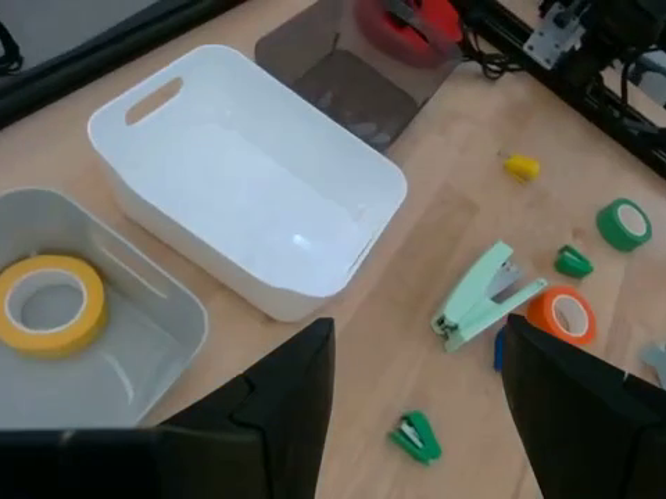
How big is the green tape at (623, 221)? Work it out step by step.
True span ≈ 6.0 cm
Opposite edges: (610, 203), (638, 246)
Apparent span = √((638 − 610)² + (246 − 203)²) = 51 px
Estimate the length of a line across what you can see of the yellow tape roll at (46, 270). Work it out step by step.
True span ≈ 6.4 cm
Opposite edges: (45, 255), (45, 356)
Apparent span = 356 − 255 = 101 px
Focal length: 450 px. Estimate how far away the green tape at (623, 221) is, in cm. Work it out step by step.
Depth = focal length × true span / apparent span = 450 × 6.0 / 51 = 52.9 cm
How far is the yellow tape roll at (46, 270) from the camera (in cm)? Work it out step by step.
Depth = focal length × true span / apparent span = 450 × 6.4 / 101 = 28.5 cm
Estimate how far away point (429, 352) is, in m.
0.38
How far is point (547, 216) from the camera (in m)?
0.52
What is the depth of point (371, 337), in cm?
37.0
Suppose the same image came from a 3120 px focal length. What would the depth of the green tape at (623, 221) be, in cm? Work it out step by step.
Depth = focal length × true span / apparent span = 3120 × 6.0 / 51 = 367.1 cm
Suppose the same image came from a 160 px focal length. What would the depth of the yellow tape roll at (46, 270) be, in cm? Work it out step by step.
Depth = focal length × true span / apparent span = 160 × 6.4 / 101 = 10.1 cm
